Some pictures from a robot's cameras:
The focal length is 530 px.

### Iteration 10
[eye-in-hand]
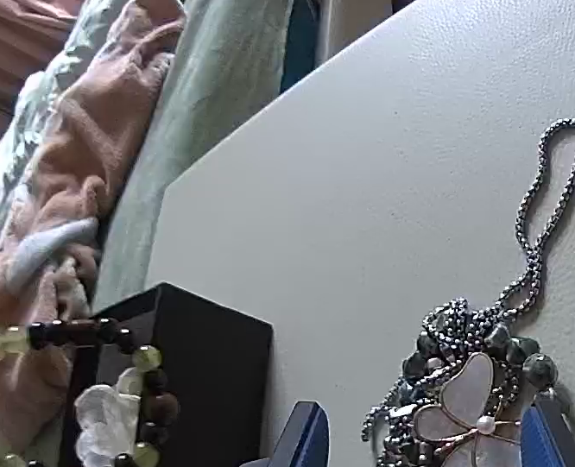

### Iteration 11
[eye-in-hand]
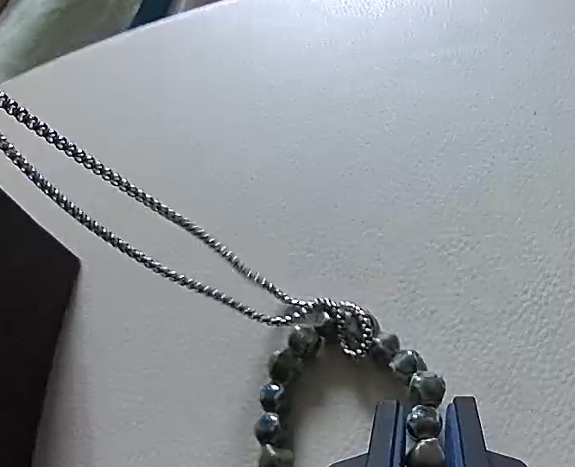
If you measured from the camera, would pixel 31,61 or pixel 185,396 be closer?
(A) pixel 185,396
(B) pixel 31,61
(A) pixel 185,396
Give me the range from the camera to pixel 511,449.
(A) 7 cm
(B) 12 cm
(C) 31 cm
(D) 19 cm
(B) 12 cm
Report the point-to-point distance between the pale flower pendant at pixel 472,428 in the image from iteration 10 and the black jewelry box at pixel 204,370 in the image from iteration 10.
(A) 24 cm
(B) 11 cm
(B) 11 cm
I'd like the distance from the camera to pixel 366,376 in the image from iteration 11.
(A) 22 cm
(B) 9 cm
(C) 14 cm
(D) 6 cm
(C) 14 cm
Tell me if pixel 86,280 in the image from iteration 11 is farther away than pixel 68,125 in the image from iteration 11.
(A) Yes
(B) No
(B) No
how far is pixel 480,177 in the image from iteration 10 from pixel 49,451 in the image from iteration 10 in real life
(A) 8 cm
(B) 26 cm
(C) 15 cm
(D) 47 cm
(D) 47 cm
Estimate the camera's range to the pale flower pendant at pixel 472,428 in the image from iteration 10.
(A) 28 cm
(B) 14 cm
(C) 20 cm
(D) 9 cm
(B) 14 cm
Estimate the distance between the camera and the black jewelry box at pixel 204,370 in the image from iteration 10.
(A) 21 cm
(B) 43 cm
(A) 21 cm
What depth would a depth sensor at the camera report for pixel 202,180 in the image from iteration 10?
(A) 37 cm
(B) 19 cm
(A) 37 cm
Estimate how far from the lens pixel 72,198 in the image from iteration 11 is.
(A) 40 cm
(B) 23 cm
(B) 23 cm
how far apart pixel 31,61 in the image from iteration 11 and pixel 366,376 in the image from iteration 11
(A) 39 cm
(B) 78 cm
(A) 39 cm
